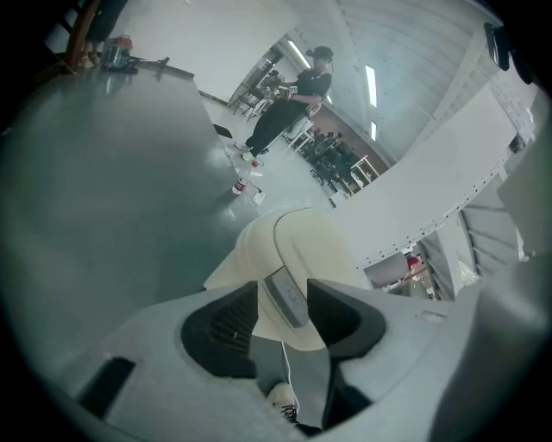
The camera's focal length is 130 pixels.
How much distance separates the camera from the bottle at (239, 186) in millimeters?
698
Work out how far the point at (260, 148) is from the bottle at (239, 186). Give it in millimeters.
1301
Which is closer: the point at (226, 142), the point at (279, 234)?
point at (279, 234)
